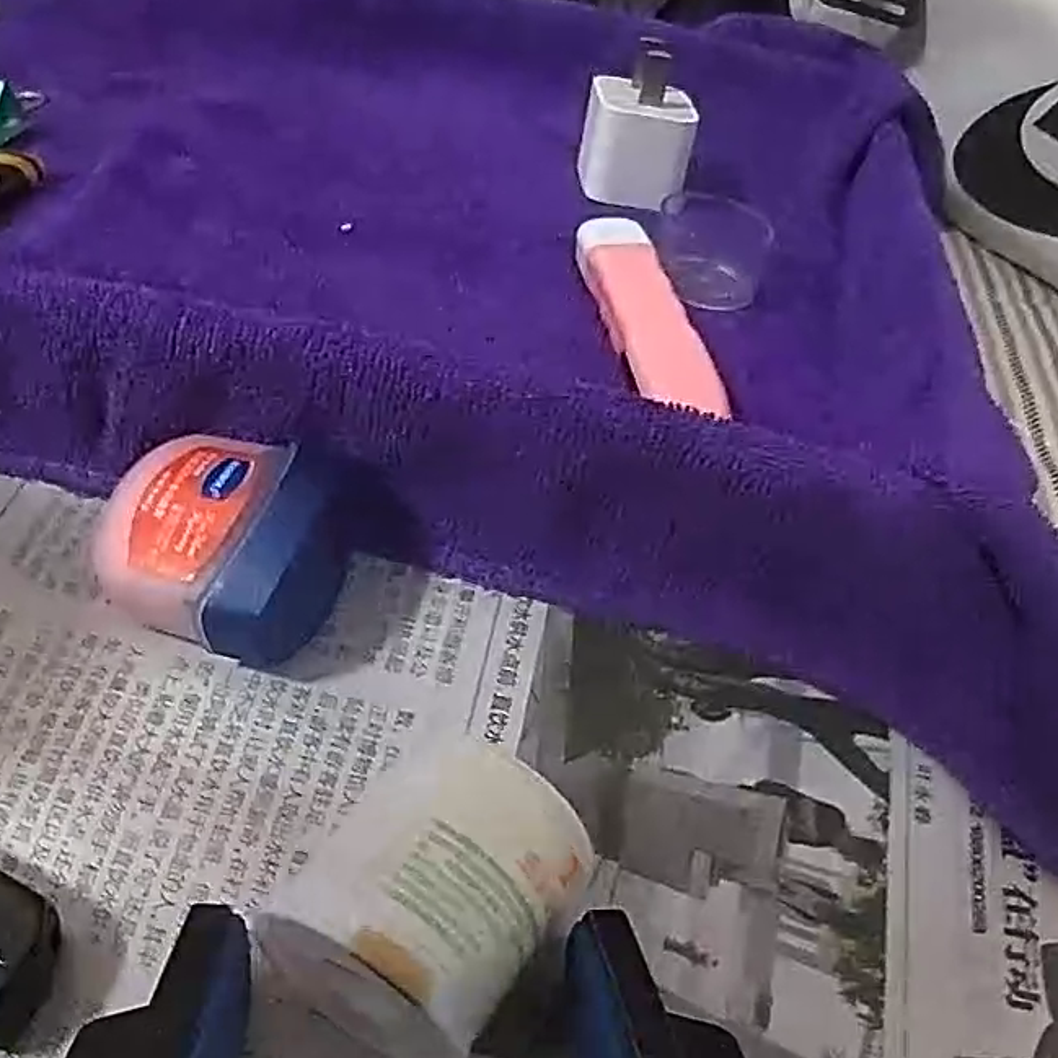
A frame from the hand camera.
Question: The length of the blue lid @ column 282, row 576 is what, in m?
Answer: 0.034

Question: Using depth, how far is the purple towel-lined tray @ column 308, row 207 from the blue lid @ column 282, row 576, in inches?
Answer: 5.2

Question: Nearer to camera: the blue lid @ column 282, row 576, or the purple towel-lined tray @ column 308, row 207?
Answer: blue lid

